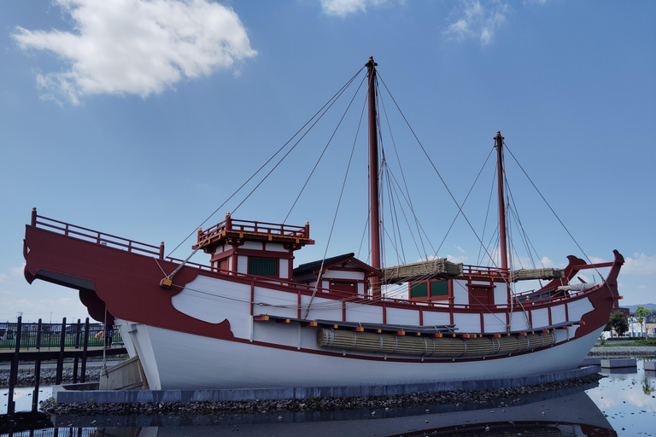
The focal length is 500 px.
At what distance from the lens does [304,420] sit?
14.3m

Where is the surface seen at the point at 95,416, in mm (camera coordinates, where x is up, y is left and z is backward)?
(-5559, 6543, -14008)

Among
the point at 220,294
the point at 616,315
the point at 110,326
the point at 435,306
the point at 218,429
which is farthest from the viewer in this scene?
the point at 616,315

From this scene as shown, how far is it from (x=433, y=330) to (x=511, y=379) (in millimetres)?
4912

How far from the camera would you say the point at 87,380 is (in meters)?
24.1

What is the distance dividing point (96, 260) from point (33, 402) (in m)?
8.02

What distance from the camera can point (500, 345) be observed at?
805 inches

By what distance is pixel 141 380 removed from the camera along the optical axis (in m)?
16.6

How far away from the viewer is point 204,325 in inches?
589

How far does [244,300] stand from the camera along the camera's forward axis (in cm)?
1574

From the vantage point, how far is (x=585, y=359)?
1281 inches

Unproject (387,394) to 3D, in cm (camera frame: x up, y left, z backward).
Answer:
(-610, -205, -1722)

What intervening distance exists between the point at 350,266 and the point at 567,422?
910 cm

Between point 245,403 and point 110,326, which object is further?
point 110,326

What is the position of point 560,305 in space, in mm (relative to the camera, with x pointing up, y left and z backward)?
(-4246, -11401, -24406)

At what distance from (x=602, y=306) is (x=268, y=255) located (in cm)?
1977

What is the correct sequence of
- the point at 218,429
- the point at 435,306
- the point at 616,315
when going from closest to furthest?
the point at 218,429, the point at 435,306, the point at 616,315

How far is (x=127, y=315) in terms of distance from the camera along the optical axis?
46.6 feet

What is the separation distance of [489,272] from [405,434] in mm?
13276

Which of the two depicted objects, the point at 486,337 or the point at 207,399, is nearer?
the point at 207,399

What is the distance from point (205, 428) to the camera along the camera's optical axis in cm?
1293

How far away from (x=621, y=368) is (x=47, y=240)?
3190cm

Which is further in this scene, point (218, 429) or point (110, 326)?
point (110, 326)
